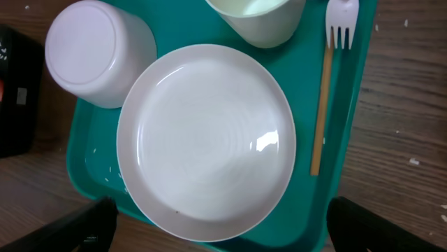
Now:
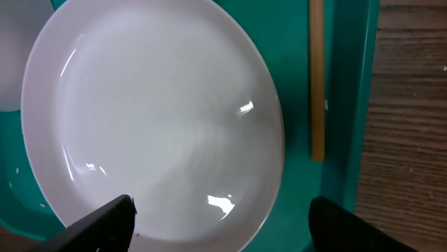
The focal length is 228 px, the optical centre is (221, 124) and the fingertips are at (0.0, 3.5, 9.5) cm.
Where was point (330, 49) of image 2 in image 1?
[330, 107]
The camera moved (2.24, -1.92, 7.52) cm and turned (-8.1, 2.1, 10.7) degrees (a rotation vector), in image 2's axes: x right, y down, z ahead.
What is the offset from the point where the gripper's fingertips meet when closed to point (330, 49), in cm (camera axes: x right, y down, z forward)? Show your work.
In image 1: (330, 107)
Lens distortion: small, but the shift is too small to rely on once the turn is undone
Depth ≈ 12.0 cm
Right of the camera = (x - centre x) · depth / focal length = (330 - 221) · 12.0 / 228 = 5.7 cm
Down from the camera = (y - centre y) · depth / focal length = (49 - 124) · 12.0 / 228 = -3.9 cm
From the fingertips = (right, down, depth) - fingertips = (5.7, -3.9, 12.0) - (0.0, 3.5, 9.5) = (5.7, -7.4, 2.5) cm
If I closed now, would that point be between the fingertips? no
